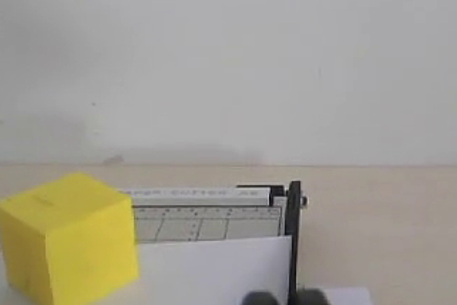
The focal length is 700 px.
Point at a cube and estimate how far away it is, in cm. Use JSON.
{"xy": [66, 231], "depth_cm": 40.9}
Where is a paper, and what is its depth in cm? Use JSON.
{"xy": [350, 302], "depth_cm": 49.0}
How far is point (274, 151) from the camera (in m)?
0.70
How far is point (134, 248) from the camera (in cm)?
45.4
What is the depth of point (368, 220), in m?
0.60
